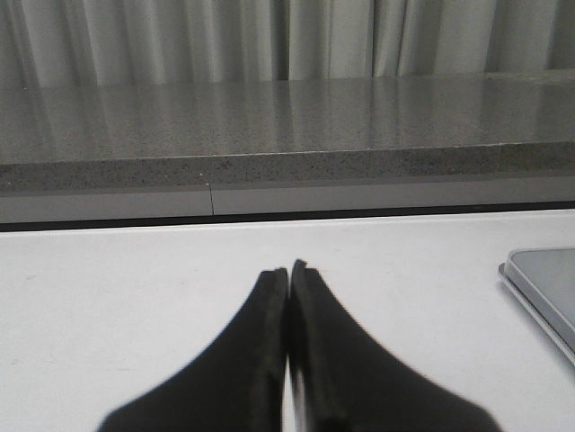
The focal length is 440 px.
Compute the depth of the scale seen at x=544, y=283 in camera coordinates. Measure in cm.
roughly 37.9 cm
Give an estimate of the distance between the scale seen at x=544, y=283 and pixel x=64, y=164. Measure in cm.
roughly 53.9 cm
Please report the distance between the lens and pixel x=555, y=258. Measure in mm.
roughly 413 mm
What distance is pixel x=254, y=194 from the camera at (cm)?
roughly 58.0 cm
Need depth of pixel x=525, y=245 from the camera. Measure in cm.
roughly 51.3 cm
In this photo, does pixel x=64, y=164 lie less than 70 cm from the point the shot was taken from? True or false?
true
